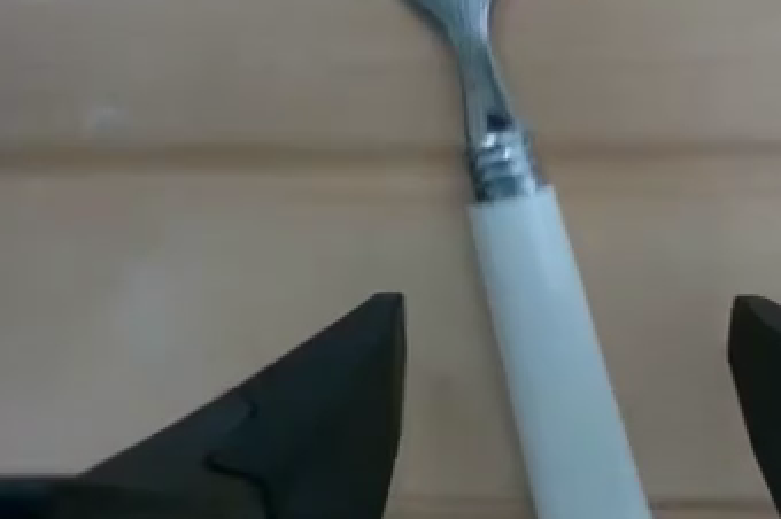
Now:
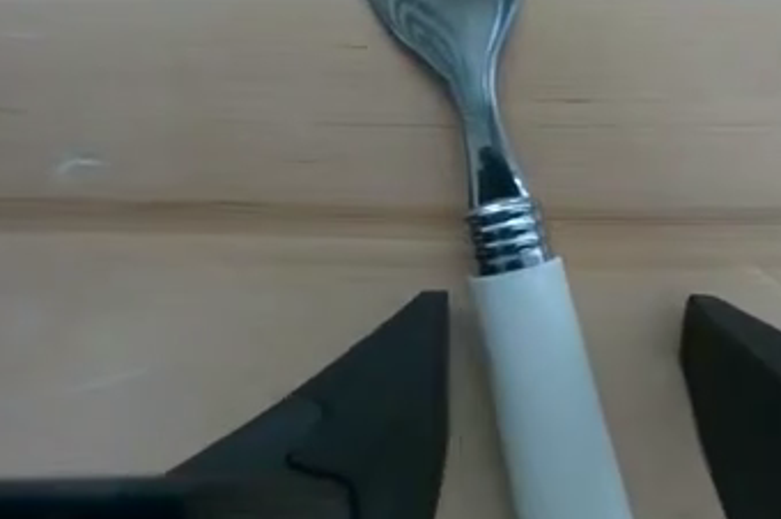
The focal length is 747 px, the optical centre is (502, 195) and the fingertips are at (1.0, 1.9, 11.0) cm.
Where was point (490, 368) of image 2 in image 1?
[487, 295]
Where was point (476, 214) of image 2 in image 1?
[472, 148]
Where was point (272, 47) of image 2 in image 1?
out of view
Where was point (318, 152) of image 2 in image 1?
[330, 95]
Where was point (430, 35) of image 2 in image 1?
out of view
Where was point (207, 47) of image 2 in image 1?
[226, 0]
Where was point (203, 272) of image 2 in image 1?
[230, 210]
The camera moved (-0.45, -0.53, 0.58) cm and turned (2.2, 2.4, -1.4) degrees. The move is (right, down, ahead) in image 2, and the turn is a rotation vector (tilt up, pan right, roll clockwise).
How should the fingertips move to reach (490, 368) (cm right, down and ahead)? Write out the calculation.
Same point in image 1: (487, 295)
Lens distortion: small
Without the rotation = (487, 295) rotated by (-2.2, -2.4, 1.4) degrees = (453, 324)
Disparity in y = 324 − 368 = -44 px
Pixels from centre = 324 − 195 = 129 px
Depth = (focal length × move down − pixels from centre × move ahead) / disparity = (747 × (-0.53) − 129 × 0.58) / (-44) = (-395.91 − 74.82) / (-44) = -470.73 / (-44) = 10.7 cm
Right of the camera = (x − centre x) × depth / focal length = (490 − 502) × 10.7 / 747 = -0.2 cm
Down from the camera = (y − centre y) × depth / focal length = (368 − 195) × 10.7 / 747 = 2.5 cm
From the fingertips = (right, down, depth) − fingertips = (-0.2, 2.5, 10.7) − (1.0, 1.9, 11.0) = (-1.2, 0.6, -0.3) cm
Between the fingers? yes
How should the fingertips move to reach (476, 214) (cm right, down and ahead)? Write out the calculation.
Same point in image 1: (472, 148)
Lens distortion: small
Without the rotation = (472, 148) rotated by (-2.2, -2.4, 1.4) degrees = (441, 176)
Disparity in y = 176 − 214 = -38 px
Pixels from centre = 176 − 195 = -19 px
Depth = (focal length × move down − pixels from centre × move ahead) / disparity = (747 × (-0.53) − (-19) × 0.58) / (-38) = (-395.91 − (-11.02)) / (-38) = -384.89 / (-38) = 10.1 cm
Right of the camera = (x − centre x) × depth / focal length = (476 − 502) × 10.1 / 747 = -0.4 cm
Down from the camera = (y − centre y) × depth / focal length = (214 − 195) × 10.1 / 747 = 0.3 cm
From the fingertips = (right, down, depth) − fingertips = (-0.4, 0.3, 10.1) − (1.0, 1.9, 11.0) = (-1.4, -1.6, -0.9) cm
Between the fingers? no
